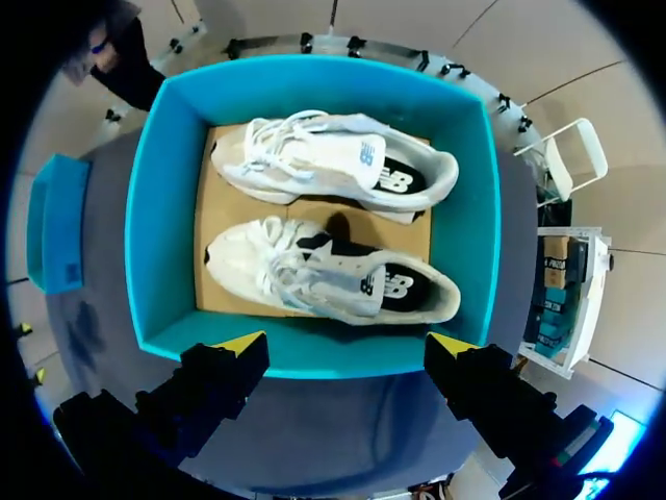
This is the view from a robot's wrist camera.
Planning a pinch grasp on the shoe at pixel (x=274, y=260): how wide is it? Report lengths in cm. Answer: 8 cm
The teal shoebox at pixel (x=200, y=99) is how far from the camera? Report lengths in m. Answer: 0.17 m
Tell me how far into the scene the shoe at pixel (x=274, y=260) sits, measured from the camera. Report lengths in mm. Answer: 199 mm
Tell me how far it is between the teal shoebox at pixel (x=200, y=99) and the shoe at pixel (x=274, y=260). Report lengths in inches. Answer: 9 in
